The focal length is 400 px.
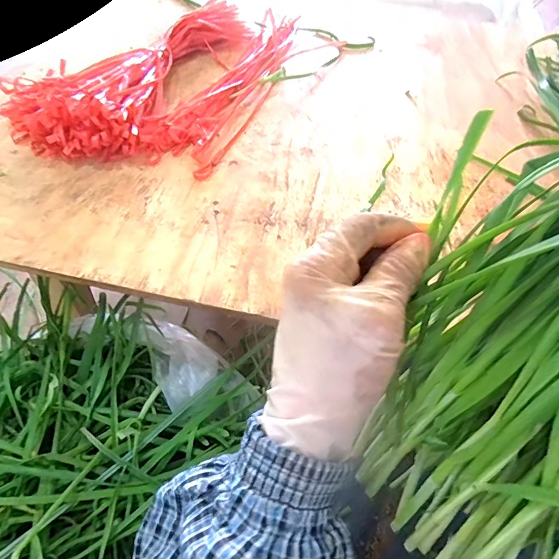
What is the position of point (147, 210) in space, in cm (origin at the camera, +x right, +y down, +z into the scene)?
(-12.6, -6.5, 38.3)

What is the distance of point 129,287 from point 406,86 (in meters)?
0.436

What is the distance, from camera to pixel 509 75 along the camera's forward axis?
544 mm

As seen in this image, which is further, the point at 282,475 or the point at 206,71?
the point at 206,71

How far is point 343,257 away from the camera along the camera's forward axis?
181mm

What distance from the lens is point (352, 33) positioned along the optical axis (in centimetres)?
115.8

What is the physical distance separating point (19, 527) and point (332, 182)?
0.415 m

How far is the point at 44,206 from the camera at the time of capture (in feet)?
1.242

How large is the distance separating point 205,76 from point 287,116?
13.1 centimetres

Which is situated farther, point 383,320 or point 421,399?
point 421,399

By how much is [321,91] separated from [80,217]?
0.333 m

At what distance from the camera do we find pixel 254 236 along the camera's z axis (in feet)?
1.220

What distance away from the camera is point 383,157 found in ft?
1.462

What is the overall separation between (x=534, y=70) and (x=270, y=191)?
45.5cm

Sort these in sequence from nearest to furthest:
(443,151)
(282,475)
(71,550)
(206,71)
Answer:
(282,475)
(71,550)
(443,151)
(206,71)

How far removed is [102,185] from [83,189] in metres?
0.017

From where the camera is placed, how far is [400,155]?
0.449 meters

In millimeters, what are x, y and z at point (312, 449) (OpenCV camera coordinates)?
(14, 70, 164)

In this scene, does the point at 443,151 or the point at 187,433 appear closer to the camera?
the point at 187,433

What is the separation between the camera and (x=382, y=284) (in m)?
0.178

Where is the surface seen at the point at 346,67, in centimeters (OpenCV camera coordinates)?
(9.1, -29.0, 55.4)

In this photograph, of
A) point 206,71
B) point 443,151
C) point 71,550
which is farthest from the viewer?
point 206,71

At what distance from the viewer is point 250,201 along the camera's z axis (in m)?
0.397
